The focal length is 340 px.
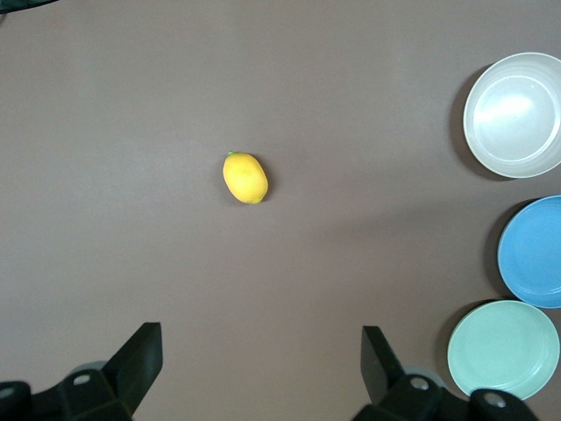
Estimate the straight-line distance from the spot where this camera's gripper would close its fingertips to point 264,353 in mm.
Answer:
498

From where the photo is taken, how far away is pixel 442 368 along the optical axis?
626 mm

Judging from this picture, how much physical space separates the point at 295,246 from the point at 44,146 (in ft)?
1.53

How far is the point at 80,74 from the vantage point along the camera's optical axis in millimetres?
562

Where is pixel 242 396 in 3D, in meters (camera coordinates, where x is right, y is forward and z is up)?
(-0.077, 0.633, -0.340)

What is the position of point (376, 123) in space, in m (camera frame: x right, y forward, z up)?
(0.157, 0.571, 0.153)

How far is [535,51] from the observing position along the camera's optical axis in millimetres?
556

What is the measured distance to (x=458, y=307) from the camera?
61.2 cm

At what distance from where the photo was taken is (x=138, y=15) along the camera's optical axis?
550mm

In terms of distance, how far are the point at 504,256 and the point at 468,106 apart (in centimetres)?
26.4

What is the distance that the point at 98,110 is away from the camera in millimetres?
569

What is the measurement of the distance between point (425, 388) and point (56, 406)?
11.0 cm

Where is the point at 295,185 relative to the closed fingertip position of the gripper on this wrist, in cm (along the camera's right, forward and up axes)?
(3.2, 42.1, 11.2)

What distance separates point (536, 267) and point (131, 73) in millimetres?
770

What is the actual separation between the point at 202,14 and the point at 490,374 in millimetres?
809

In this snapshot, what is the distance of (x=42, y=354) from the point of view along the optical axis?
24.54 inches

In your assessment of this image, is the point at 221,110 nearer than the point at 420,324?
Yes

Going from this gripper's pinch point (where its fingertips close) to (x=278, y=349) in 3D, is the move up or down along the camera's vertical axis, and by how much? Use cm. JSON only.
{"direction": "down", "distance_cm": 18.6}

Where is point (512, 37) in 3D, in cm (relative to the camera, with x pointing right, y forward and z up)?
(37.6, 55.4, 29.1)

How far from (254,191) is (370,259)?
0.24 metres

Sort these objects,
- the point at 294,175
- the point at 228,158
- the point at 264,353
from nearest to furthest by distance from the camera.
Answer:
the point at 228,158, the point at 294,175, the point at 264,353

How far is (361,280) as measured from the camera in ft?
1.99

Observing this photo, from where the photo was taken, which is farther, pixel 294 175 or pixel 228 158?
pixel 294 175

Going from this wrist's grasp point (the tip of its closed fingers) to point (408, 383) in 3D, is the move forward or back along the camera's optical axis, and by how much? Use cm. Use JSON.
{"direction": "back", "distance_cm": 5.9}

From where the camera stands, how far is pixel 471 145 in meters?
0.56

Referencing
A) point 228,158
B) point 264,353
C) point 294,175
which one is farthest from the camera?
point 264,353
